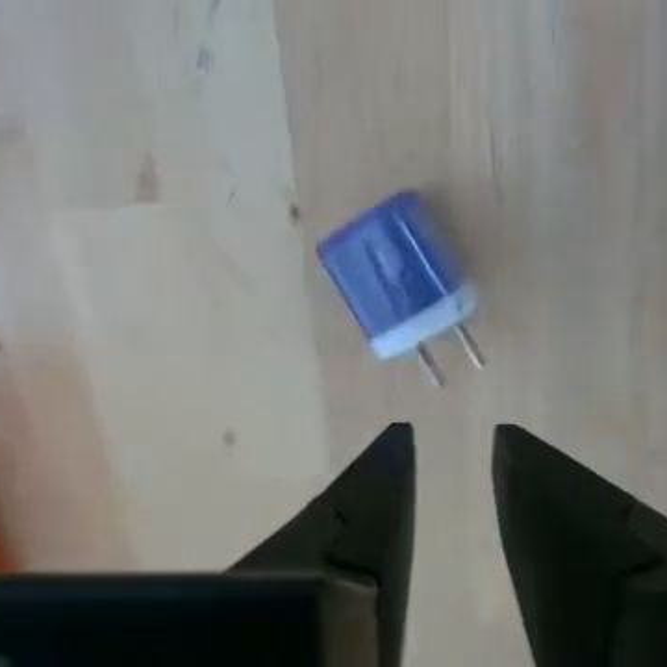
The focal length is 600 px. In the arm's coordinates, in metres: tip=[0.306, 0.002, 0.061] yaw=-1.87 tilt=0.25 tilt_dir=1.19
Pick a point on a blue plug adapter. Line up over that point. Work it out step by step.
Blue plug adapter: pixel (395, 278)
Going straight down, the gripper lands at: (489, 331)
Offset right in the image ≈ -0.022 m
Offset up in the image ≈ 0.019 m
Image right, in the arm's axes = (cos(yaw), sin(yaw)) = (cos(-1.87), sin(-1.87)) = (-0.295, -0.956)
Image up, in the arm's axes = (-sin(yaw), cos(yaw)) = (0.956, -0.295)
Move = offset right × image right + offset up × image up = -0.022 × (-0.295, -0.956) + 0.019 × (0.956, -0.295) = (0.025, 0.015) m
New position = tip + move = (0.306, 0.002) + (0.025, 0.015) = (0.331, 0.017) m
Length of the move = √(0.025² + 0.015²) = 0.029 m
Already lined up (within 0.02 m)? 0.029 ≥ 0.02, so no
